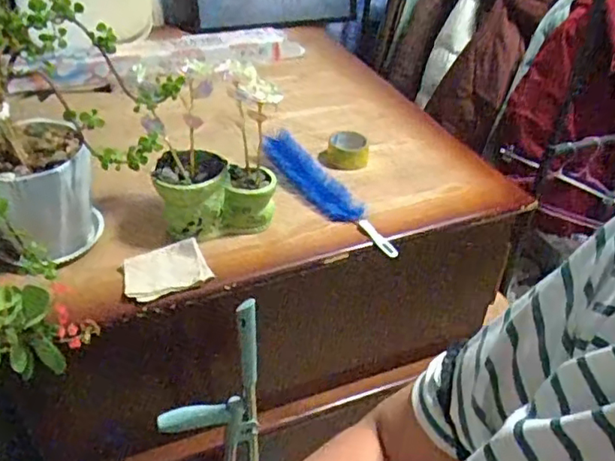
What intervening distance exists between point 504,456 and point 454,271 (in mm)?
958

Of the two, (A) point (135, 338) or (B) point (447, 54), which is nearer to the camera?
(A) point (135, 338)

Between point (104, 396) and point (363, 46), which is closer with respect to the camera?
point (104, 396)

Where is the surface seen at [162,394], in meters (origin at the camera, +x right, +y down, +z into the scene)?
(-0.257, 0.291, 1.054)

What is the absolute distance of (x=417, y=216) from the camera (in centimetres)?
108.6

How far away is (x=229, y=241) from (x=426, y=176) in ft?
1.39

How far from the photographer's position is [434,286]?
119.0 centimetres

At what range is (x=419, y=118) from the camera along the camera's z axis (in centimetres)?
137.9

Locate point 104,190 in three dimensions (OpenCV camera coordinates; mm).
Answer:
(-386, -77, 1135)

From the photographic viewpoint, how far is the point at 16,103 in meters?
1.38

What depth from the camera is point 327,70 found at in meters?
1.47

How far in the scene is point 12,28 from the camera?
81.4 centimetres

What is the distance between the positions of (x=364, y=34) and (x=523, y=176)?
95.3cm

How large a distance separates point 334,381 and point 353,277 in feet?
0.98

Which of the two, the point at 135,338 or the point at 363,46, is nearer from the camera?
the point at 135,338

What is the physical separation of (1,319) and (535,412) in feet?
1.92

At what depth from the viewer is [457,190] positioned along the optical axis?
1.13m

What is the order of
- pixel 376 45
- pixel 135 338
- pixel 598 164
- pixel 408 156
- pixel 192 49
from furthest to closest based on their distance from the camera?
pixel 376 45
pixel 192 49
pixel 598 164
pixel 408 156
pixel 135 338

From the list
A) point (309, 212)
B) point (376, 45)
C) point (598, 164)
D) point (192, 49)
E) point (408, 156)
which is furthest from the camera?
point (376, 45)

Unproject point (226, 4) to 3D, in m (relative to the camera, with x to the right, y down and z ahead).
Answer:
(-0.241, -0.673, 1.767)

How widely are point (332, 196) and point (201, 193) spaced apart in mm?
262

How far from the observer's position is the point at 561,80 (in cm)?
123.2

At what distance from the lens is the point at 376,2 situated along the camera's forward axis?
6.169 feet
